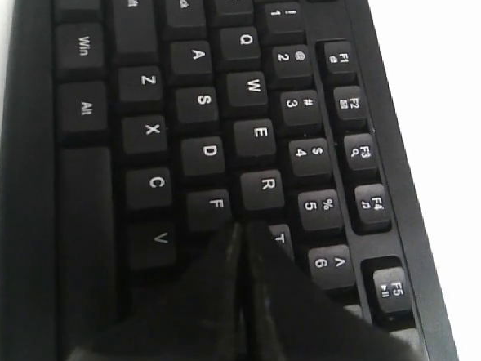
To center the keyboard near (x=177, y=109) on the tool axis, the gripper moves 2 centimetres to the left and 4 centimetres up.
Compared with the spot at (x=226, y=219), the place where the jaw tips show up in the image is lower.
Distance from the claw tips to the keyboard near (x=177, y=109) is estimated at 6 centimetres.
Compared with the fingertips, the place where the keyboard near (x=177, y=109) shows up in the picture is higher.
